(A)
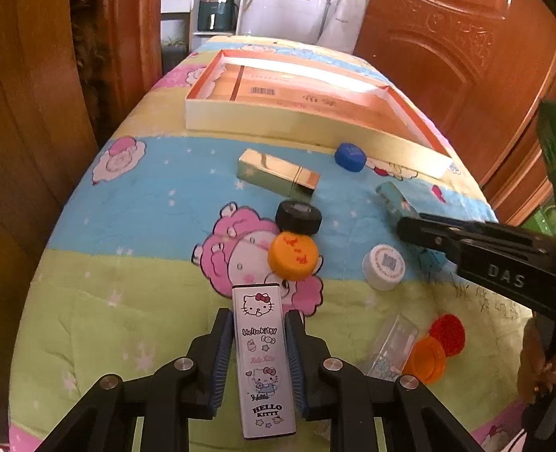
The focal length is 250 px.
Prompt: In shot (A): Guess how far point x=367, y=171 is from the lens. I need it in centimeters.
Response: 23.2 cm.

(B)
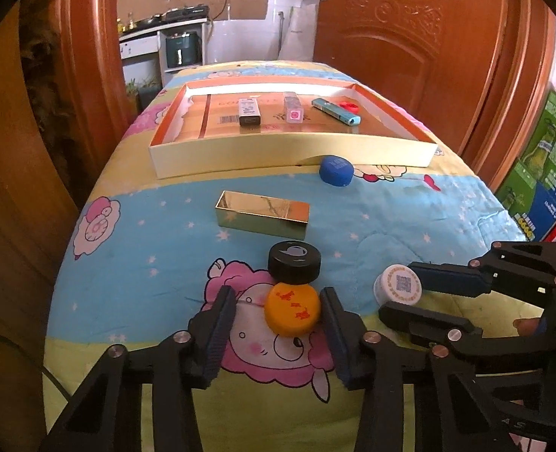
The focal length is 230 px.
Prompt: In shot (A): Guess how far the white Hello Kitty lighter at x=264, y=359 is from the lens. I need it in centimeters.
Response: 10.1 cm.

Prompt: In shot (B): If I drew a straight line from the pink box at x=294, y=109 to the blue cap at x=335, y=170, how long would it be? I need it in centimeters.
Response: 11.7 cm.

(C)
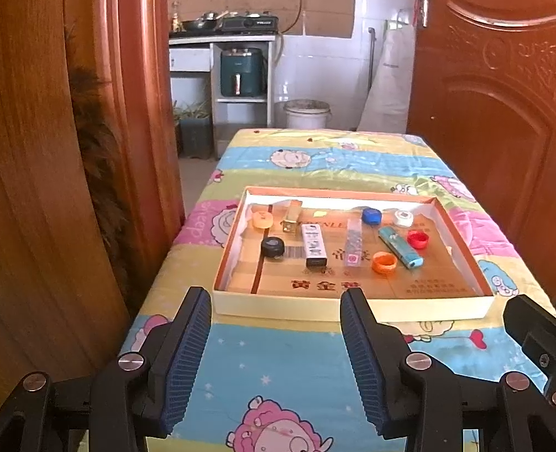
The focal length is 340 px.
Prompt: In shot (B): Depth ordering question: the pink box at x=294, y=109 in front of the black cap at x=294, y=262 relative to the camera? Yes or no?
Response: No.

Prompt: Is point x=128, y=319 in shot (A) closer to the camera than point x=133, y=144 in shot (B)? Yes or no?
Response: Yes.

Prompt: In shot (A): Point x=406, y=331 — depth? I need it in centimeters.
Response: 12.1 cm.

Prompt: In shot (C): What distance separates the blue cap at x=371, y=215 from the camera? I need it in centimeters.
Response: 48.7 cm.

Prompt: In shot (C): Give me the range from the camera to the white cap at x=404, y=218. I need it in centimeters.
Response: 47.9 cm.

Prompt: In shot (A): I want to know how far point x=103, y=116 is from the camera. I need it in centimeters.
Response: 21.1 cm.

